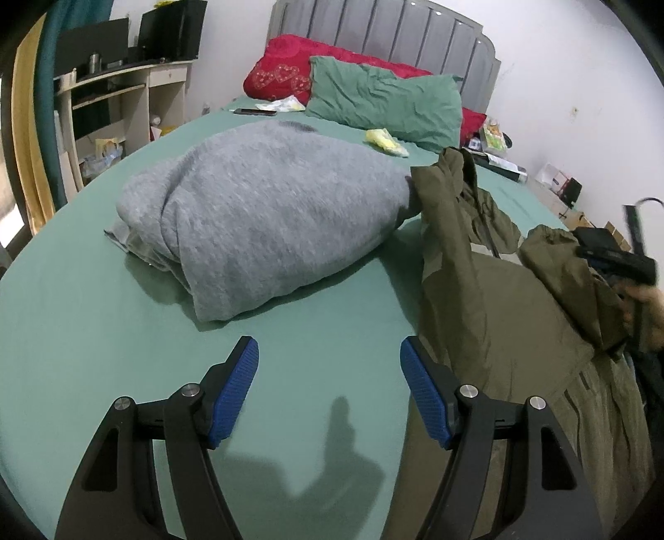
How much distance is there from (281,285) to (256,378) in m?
0.074

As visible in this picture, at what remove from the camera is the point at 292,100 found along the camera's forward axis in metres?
0.892

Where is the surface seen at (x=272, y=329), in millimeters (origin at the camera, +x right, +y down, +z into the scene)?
(-45, 46, 202)

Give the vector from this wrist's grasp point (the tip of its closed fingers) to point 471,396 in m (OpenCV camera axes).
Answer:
(0.046, 0.005, -0.064)

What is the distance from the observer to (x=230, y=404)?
0.238ft

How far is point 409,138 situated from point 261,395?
0.917m

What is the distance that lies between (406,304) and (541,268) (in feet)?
0.868

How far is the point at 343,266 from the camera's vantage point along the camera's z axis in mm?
234

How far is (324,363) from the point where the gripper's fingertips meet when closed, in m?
0.069

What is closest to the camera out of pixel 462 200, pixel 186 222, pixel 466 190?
pixel 186 222

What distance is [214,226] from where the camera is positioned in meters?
0.156

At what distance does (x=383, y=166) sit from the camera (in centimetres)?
24.2

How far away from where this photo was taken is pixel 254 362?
0.345 feet

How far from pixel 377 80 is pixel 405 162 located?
1.566 feet

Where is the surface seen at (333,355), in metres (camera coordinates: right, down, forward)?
(0.004, 0.066, 0.197)

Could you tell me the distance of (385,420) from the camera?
0.163 meters

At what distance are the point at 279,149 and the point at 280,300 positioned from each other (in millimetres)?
136

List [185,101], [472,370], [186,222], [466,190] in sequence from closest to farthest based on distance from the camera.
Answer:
[186,222], [472,370], [466,190], [185,101]

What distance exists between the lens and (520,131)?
131.1 cm

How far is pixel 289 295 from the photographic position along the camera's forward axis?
232 millimetres

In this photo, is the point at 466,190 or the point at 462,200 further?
the point at 466,190

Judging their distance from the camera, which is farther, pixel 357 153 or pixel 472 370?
pixel 357 153

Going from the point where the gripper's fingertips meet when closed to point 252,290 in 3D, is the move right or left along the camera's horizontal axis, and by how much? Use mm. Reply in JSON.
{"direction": "left", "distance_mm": 55}

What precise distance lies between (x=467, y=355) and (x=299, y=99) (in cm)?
110.6

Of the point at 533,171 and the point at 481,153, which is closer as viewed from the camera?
the point at 481,153

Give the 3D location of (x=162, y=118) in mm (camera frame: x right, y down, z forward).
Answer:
(-1046, -969, 1152)

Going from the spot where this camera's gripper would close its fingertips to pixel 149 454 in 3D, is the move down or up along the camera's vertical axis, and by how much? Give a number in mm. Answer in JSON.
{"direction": "down", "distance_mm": 23}
